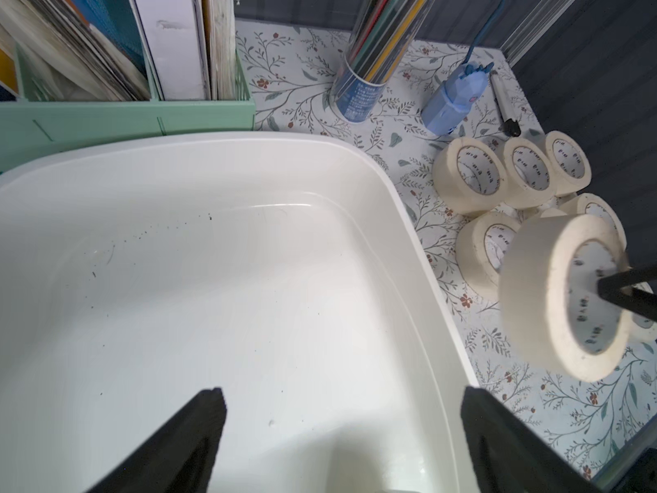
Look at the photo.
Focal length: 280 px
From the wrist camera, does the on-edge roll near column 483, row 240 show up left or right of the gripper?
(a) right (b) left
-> (a)
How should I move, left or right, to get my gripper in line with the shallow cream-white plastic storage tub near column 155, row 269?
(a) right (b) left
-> (b)
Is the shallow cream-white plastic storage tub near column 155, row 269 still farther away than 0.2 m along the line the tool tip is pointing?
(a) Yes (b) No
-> (b)
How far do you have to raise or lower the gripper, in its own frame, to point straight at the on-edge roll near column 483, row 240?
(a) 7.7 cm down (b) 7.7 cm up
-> (a)
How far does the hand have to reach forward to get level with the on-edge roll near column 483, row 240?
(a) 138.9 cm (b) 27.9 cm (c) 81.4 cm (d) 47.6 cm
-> (b)
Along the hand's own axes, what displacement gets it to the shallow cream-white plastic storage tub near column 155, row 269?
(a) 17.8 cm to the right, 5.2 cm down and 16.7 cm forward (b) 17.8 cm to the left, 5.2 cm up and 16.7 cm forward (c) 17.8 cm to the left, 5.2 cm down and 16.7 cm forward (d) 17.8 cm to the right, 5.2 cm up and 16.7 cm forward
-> (c)
